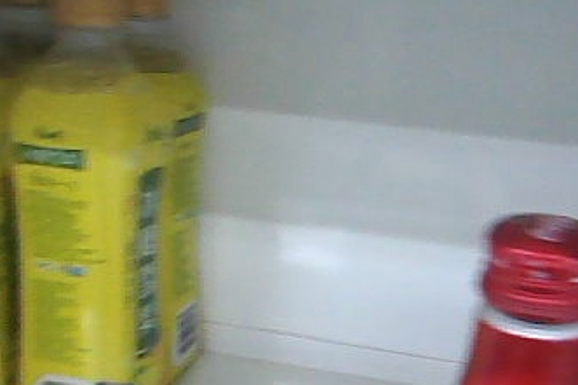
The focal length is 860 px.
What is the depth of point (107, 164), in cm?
36.6
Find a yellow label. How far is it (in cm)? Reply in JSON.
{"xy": [91, 148], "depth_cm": 36.2}
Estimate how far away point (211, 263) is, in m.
0.507
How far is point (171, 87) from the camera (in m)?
0.431
